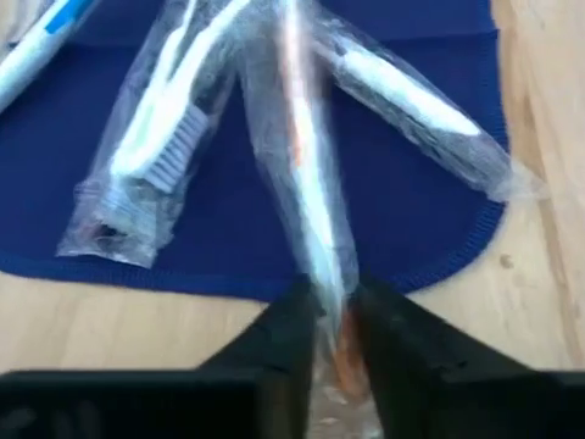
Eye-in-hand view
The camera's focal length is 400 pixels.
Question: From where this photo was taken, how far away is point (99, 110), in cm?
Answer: ~14 centimetres.

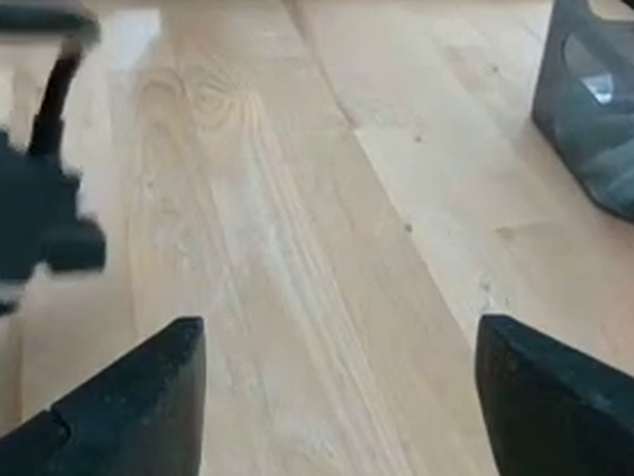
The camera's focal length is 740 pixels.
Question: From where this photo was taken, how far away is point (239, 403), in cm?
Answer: ~29 centimetres.

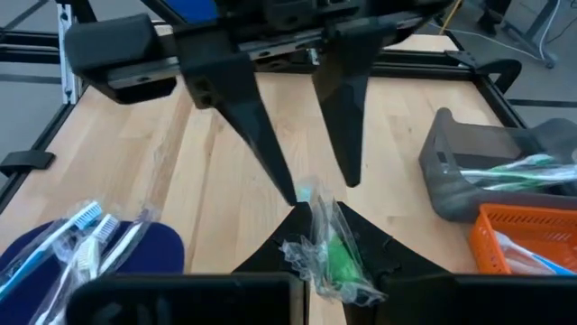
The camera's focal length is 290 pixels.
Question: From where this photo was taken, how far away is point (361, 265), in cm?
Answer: ~7 centimetres.

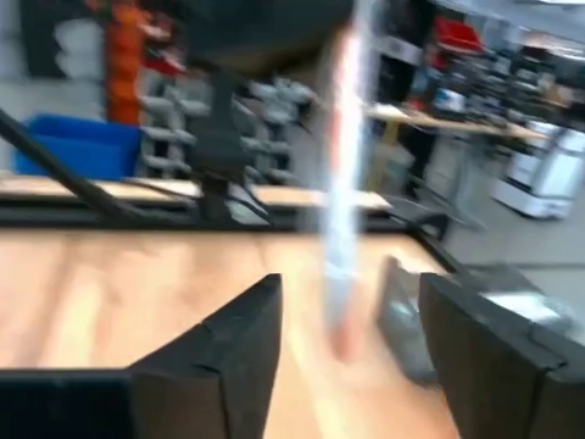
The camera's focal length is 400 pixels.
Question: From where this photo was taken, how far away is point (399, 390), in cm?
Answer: ~40 centimetres.

